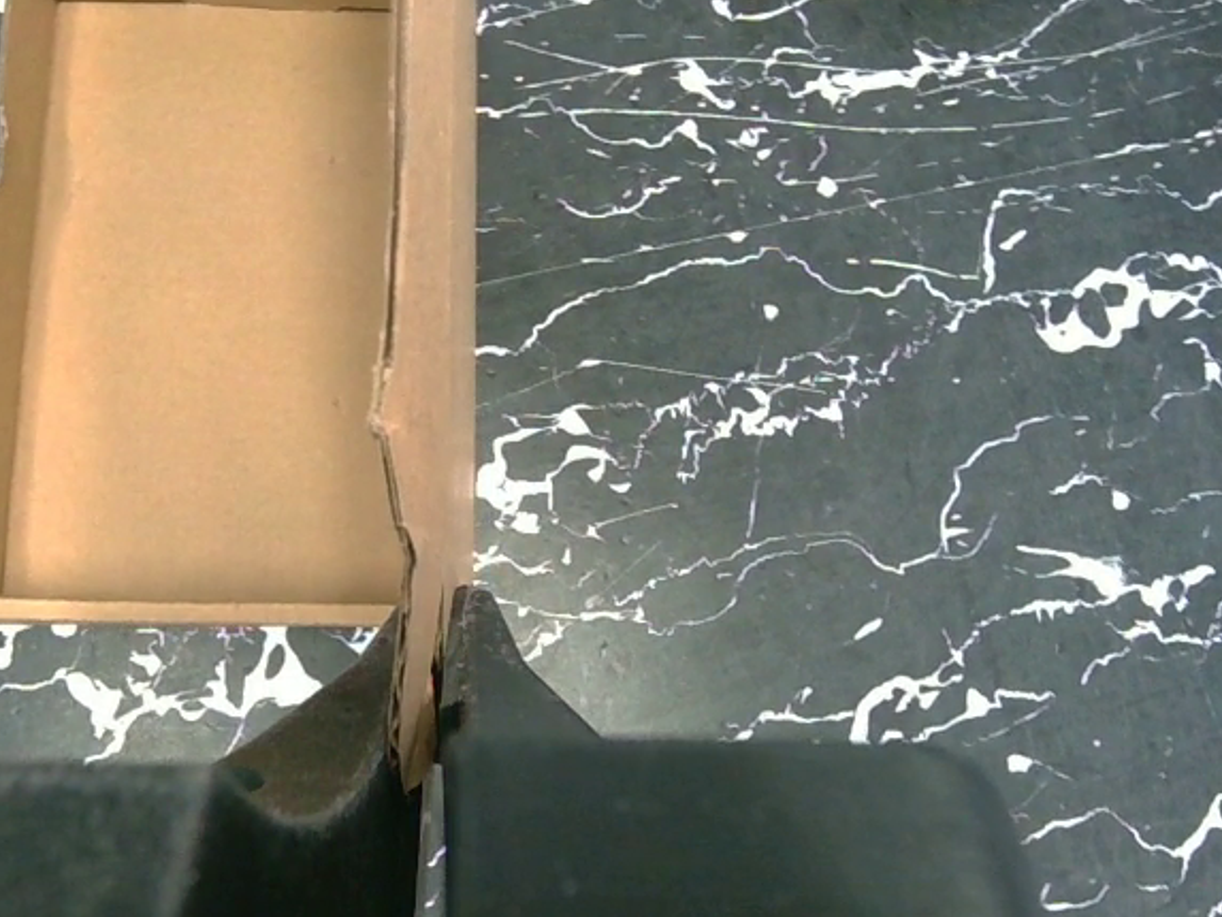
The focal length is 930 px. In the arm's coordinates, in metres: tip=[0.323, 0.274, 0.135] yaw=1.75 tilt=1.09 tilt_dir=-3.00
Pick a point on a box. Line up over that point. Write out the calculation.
Box: pixel (216, 414)
Spot straight below the gripper: (431, 649)
Offset right in the picture ≈ -0.063 m
Offset up in the picture ≈ 0.067 m
Picture right, in the arm's axes = (cos(yaw), sin(yaw)) = (cos(1.75), sin(1.75)) = (-0.178, 0.984)
Picture up, in the arm's axes = (-sin(yaw), cos(yaw)) = (-0.984, -0.178)
Move = offset right × picture right + offset up × picture up = -0.063 × (-0.178, 0.984) + 0.067 × (-0.984, -0.178) = (-0.055, -0.074) m
Target = tip + move = (0.323, 0.274) + (-0.055, -0.074) = (0.268, 0.200) m
Distance to move = √((-0.055)² + (-0.074)²) = 0.092 m
Lined up already (within 0.02 m)? 0.092 ≥ 0.02, so no
